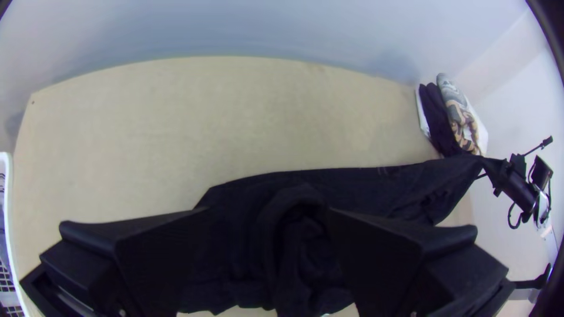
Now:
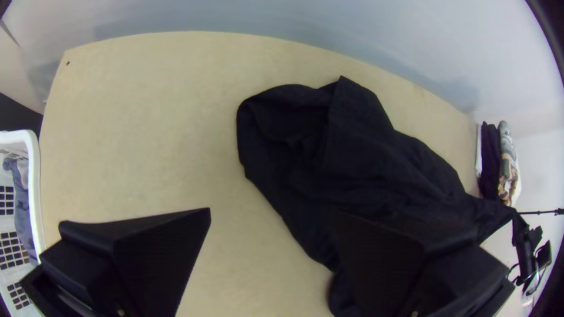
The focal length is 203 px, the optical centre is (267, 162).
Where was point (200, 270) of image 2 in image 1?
hidden
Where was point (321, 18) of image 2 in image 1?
[215, 36]
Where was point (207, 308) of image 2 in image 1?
hidden
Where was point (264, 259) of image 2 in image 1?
hidden
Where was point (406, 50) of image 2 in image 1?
[307, 41]
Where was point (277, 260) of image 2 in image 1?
hidden
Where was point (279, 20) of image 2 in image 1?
[183, 48]
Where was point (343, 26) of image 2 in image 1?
[237, 37]
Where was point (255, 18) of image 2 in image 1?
[164, 51]
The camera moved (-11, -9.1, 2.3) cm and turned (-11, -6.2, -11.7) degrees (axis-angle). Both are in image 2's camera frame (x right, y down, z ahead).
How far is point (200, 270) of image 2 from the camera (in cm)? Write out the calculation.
In image 1: hidden, so can't triangulate
Depth: about 17.3 cm
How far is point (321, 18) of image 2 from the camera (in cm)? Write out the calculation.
In image 1: (215, 36)
Lens distortion: too large to triangulate
Depth: about 29.8 cm
